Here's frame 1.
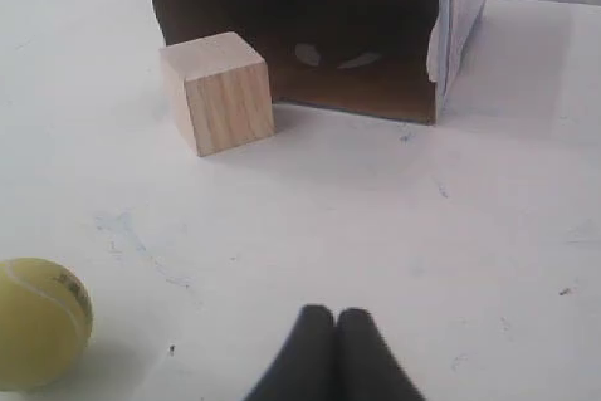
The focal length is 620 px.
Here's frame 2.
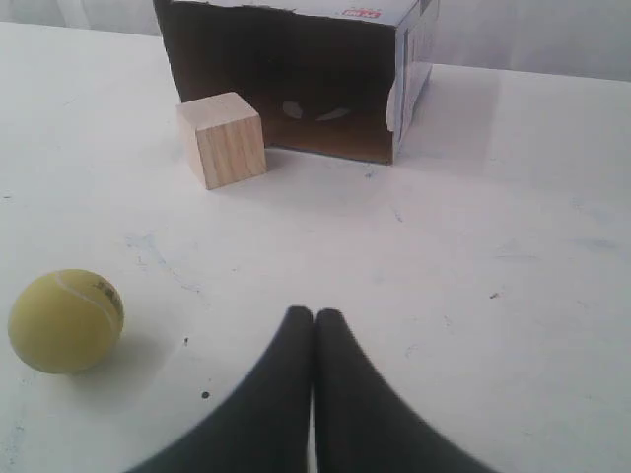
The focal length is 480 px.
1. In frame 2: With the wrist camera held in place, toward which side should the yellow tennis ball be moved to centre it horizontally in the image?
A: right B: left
A
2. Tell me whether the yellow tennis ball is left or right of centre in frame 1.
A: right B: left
B
